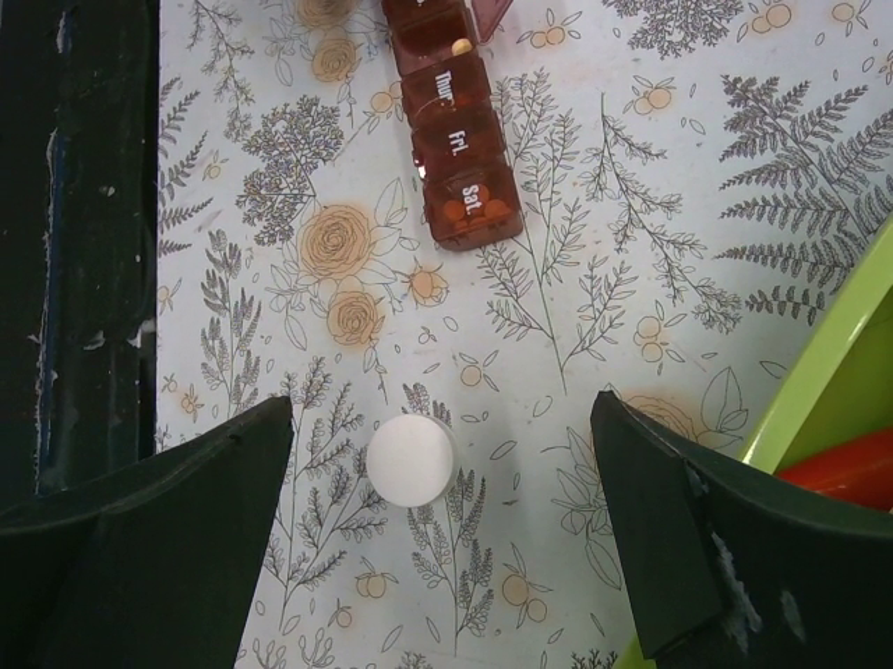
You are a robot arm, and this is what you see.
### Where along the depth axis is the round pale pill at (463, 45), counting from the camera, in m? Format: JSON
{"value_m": 0.251}

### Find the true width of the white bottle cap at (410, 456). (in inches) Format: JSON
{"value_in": 1.5}

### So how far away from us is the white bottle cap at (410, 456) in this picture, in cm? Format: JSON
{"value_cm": 22.9}

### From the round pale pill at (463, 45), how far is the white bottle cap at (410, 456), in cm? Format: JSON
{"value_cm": 18.8}

